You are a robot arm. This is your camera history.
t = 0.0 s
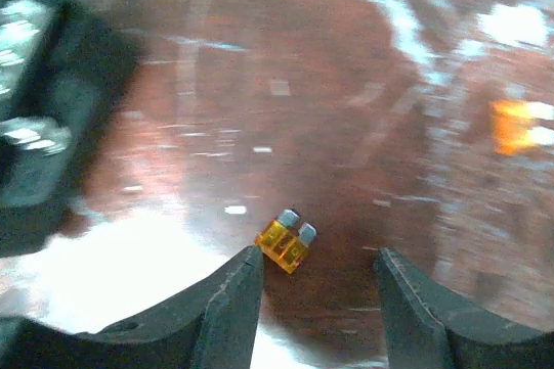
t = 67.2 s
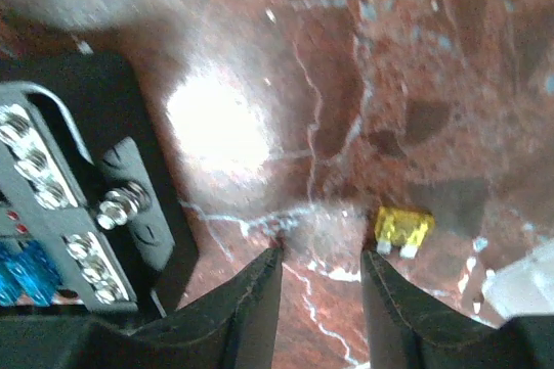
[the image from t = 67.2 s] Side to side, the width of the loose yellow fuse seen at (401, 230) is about 19 millimetres.
